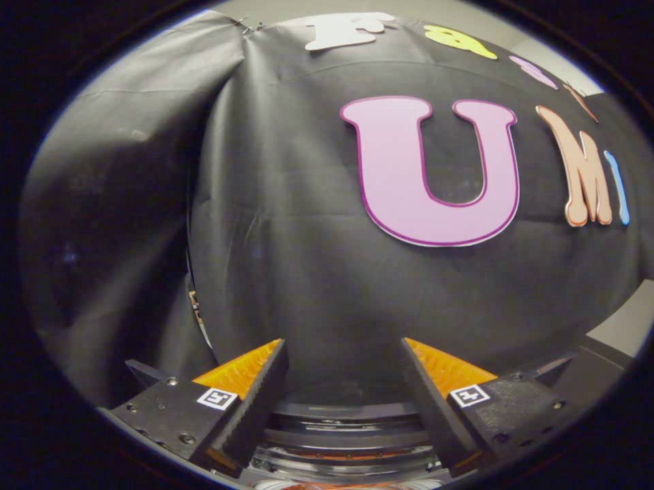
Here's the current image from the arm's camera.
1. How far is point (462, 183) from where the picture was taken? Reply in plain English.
About 264 millimeters.
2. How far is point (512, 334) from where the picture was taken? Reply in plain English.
About 255 millimeters.
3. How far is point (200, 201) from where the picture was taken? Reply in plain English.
About 270 millimeters.
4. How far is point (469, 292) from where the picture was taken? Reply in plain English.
About 273 millimeters.
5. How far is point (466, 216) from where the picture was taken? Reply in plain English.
About 265 millimeters.
